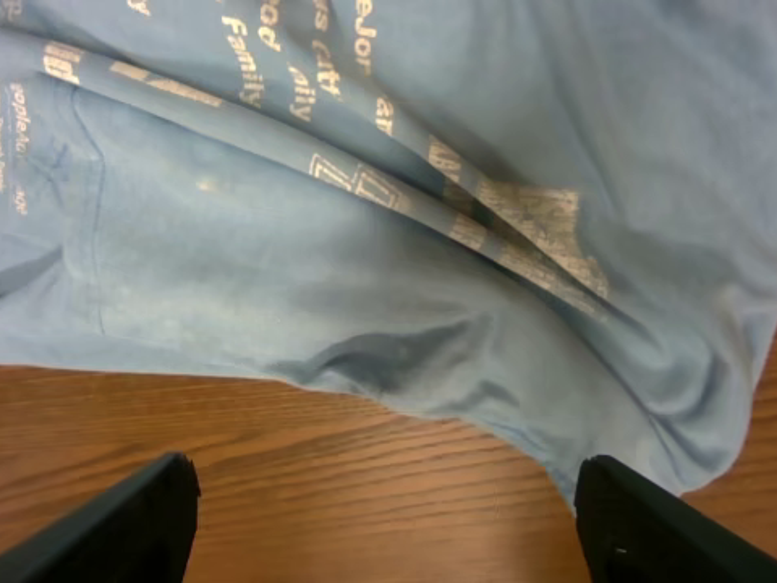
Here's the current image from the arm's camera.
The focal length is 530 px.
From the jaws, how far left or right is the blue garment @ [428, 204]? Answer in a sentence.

Compared with the fingertips, the blue garment @ [428, 204] sits off to the side by 0.7 in to the right.

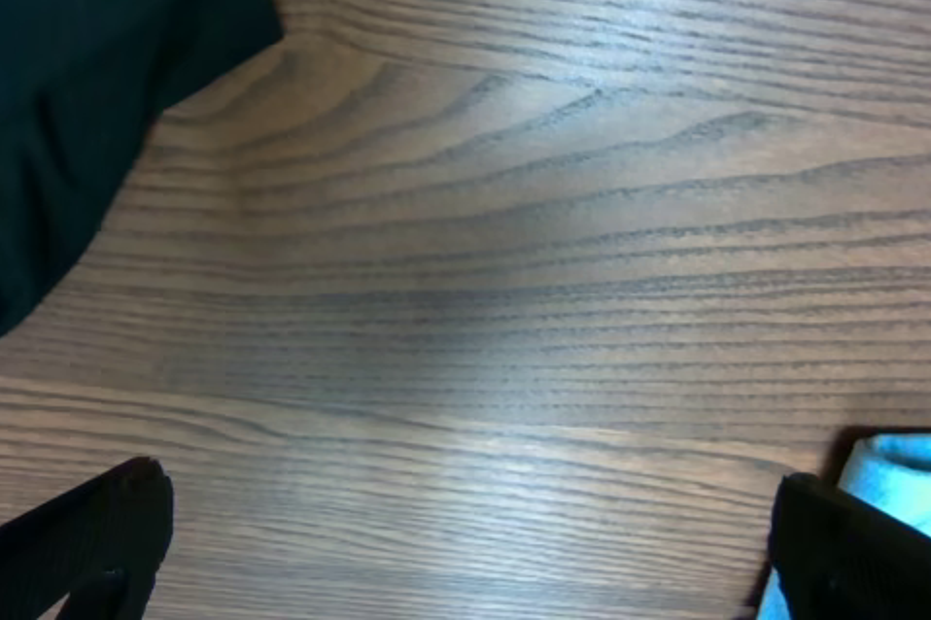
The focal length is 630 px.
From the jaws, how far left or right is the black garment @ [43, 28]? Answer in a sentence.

Compared with the fingertips, the black garment @ [43, 28] sits off to the side by 4.4 in to the left.

